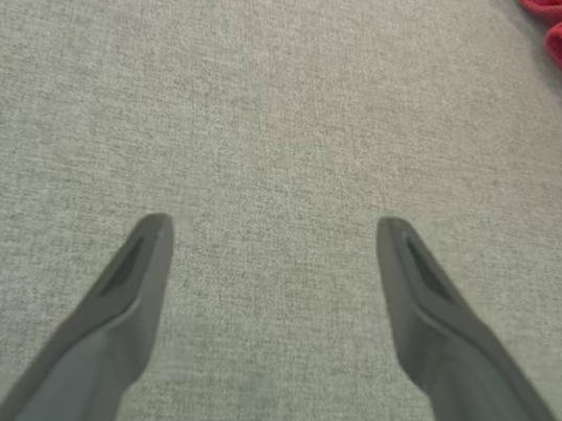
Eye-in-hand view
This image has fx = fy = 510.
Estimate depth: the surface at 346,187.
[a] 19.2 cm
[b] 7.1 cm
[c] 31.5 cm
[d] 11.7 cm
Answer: [a] 19.2 cm
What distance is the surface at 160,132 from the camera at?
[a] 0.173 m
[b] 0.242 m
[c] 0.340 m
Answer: [a] 0.173 m
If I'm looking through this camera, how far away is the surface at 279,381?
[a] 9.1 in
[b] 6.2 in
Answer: [b] 6.2 in
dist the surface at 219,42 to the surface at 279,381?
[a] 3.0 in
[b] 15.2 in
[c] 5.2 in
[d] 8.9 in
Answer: [c] 5.2 in
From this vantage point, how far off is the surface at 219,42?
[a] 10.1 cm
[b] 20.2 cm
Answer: [b] 20.2 cm
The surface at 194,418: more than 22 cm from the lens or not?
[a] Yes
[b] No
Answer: [b] No
